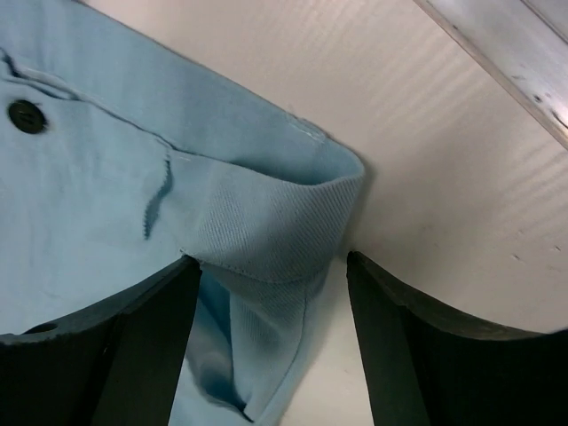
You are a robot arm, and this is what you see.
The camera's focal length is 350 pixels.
[request] Is the pointing axis of your fingers within 20 mm of the fabric at pixel (158, 161)? Answer yes or no.
[reply] No.
[request] Is the pointing axis of your fingers within 50 mm of the waistband at pixel (62, 43)? Answer yes or no.
[reply] No.
[request] Tell me the distance from the viewpoint to the fabric at pixel (158, 161). Use mm.
[reply] 168 mm.
[request] How much approach distance remains between the fingertips and the waistband at pixel (62, 43) in mm?
[reply] 84 mm.
